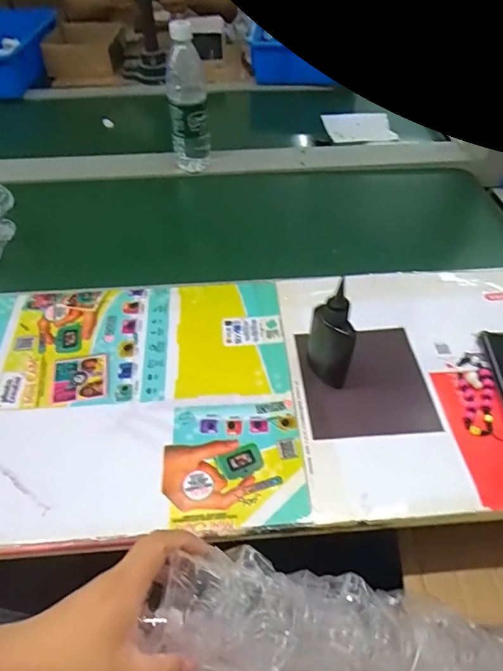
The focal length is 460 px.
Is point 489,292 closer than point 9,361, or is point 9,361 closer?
point 9,361

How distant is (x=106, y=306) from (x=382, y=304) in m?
0.372

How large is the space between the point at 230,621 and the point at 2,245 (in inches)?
22.97

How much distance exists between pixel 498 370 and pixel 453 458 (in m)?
0.130

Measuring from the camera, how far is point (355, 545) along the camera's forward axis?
54.9 cm

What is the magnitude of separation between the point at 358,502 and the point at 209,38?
3.954 ft

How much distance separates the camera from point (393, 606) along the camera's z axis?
405 millimetres

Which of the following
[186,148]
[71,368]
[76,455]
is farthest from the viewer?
[186,148]

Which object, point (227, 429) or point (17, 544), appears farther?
point (227, 429)

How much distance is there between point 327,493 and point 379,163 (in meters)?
0.694

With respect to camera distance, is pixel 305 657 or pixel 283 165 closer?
pixel 305 657

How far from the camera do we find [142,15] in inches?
42.63

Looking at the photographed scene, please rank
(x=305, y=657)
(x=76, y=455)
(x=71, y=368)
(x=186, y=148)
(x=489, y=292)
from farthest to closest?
(x=186, y=148), (x=489, y=292), (x=71, y=368), (x=76, y=455), (x=305, y=657)

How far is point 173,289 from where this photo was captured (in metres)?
0.634

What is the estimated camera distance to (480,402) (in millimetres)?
508

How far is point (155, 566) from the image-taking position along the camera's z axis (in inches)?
13.20

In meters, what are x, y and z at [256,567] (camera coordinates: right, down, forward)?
(0.004, 0.191, 0.382)

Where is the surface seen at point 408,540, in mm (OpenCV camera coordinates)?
(177, 230, 522)

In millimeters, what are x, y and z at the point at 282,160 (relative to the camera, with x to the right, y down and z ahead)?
(59, -336, 890)

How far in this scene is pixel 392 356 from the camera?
55.1 centimetres

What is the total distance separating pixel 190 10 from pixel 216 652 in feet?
4.654

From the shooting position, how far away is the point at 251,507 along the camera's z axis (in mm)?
436

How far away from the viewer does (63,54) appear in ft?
4.048
